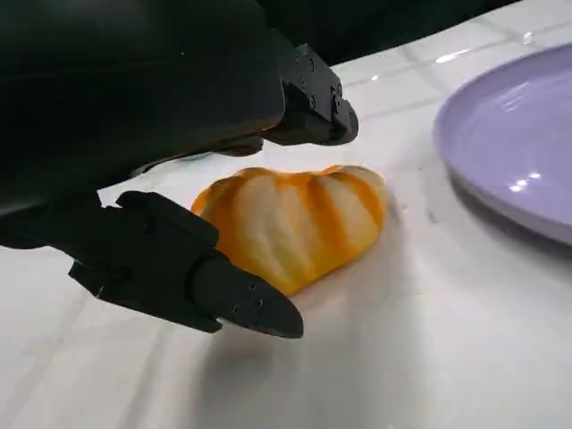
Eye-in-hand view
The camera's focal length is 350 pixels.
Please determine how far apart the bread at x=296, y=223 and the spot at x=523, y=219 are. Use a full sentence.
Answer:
Measured point to point, the bread at x=296, y=223 and the spot at x=523, y=219 are 8.9 cm apart.
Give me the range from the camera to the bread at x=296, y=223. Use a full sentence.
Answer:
Looking through the camera, the bread at x=296, y=223 is about 15.0 cm away.
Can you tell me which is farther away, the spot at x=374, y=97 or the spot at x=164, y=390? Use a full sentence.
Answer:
Of the two, the spot at x=374, y=97 and the spot at x=164, y=390, the farther is the spot at x=374, y=97.
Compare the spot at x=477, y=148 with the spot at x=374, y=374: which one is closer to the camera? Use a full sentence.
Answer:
Of the two, the spot at x=477, y=148 and the spot at x=374, y=374, the one nearest the camera is the spot at x=374, y=374.
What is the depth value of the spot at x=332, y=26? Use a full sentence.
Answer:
Measured from the camera, the spot at x=332, y=26 is 58.7 cm away.
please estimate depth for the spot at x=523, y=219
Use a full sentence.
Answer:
Along the camera's viewing axis, the spot at x=523, y=219 is 13.5 cm out.
